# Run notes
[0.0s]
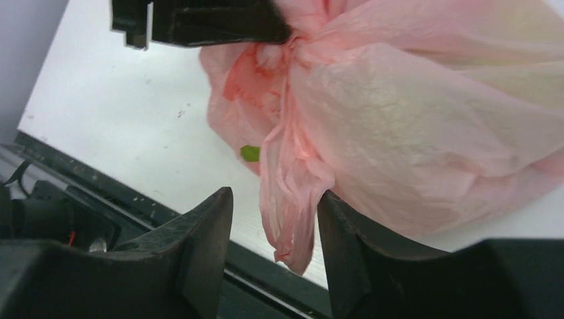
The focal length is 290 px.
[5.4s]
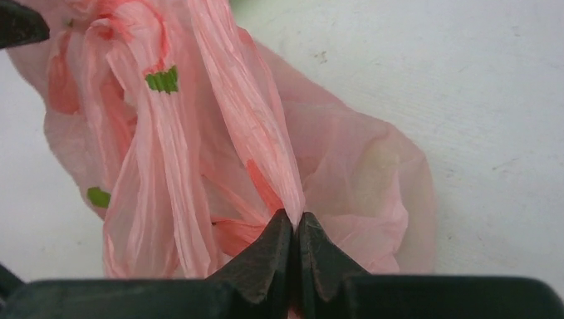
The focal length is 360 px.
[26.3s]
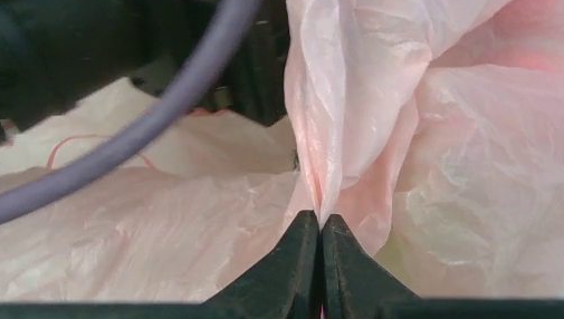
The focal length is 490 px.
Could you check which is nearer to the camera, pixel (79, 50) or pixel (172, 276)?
Pixel (79, 50).
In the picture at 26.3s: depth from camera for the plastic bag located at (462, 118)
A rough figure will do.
0.19 metres.
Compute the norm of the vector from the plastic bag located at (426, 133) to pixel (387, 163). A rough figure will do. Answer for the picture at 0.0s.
0.02 metres.
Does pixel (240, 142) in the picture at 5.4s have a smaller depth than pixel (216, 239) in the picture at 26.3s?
Yep.
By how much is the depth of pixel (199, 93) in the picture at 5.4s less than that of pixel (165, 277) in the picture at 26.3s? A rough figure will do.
0.09 metres.
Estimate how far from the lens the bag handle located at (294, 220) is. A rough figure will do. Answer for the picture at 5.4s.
0.13 metres.
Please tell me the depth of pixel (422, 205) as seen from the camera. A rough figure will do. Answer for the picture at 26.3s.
0.19 metres.
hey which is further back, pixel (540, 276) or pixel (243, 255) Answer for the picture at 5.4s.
Pixel (540, 276).
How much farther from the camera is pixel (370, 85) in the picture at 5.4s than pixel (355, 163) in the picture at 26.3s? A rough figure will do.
0.20 metres.
